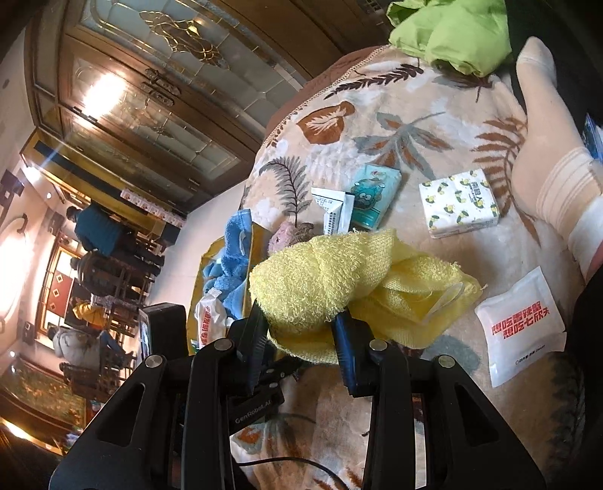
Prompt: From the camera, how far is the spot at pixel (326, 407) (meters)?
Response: 0.198 meters

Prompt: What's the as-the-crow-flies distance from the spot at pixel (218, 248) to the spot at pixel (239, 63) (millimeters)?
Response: 968 millimeters

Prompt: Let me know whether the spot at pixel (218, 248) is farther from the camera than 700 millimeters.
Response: No

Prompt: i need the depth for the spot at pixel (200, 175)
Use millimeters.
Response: 1840 millimeters

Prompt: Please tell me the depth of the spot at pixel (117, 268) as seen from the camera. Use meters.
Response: 2.296 meters

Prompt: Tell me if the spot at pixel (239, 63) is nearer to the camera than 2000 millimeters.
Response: Yes

